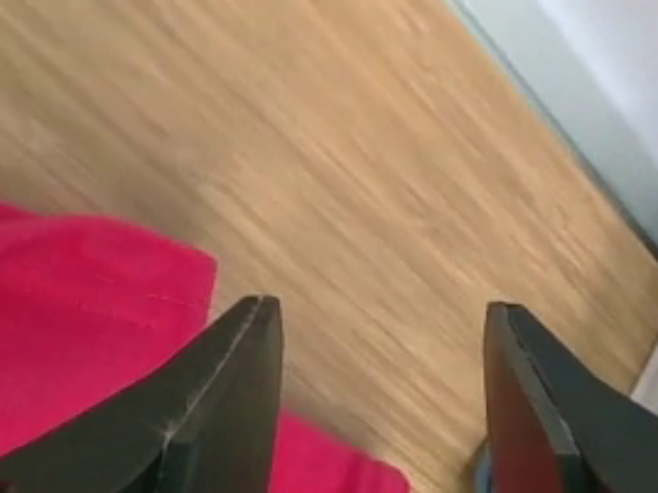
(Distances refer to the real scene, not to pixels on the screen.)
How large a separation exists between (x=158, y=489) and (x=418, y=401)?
0.191 metres

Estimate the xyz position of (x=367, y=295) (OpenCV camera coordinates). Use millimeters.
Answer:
(10, 13, 256)

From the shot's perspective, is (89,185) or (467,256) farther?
(467,256)

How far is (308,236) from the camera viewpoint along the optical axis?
245 millimetres

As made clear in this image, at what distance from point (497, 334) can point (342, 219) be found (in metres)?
0.121

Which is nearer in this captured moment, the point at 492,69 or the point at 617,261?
the point at 492,69

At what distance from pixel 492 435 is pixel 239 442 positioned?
0.145 ft

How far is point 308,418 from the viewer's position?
247 millimetres

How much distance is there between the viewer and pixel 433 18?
264 mm

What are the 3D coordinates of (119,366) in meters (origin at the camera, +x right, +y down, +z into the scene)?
(-0.044, 0.025, 0.205)

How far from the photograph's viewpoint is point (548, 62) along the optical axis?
0.290 meters

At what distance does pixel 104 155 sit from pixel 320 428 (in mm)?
88

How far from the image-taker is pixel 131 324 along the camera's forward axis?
0.209 metres

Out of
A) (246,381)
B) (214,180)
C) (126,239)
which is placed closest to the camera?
(246,381)

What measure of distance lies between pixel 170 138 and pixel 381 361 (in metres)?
0.083

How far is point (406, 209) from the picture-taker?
26.2cm

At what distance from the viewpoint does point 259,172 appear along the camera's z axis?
0.237 metres

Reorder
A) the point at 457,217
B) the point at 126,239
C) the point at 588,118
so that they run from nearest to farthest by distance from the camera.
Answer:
the point at 126,239
the point at 457,217
the point at 588,118

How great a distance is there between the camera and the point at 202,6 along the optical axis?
227mm

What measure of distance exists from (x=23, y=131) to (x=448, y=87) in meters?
0.117

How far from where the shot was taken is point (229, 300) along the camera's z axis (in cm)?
23.4

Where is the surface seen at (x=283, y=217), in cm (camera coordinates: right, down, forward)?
(-1.1, -0.7, 24.1)

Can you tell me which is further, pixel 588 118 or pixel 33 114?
pixel 588 118
